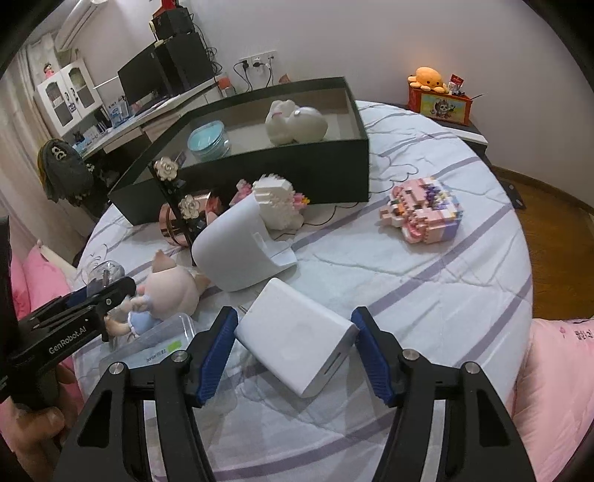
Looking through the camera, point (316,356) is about 9 cm away.
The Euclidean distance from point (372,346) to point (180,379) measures 7 cm.
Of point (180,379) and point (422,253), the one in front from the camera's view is point (180,379).
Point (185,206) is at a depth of 13 cm.
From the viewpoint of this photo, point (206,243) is 13 cm away.
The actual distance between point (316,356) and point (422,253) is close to 10 cm.
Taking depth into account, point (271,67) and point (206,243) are 141 cm apart.
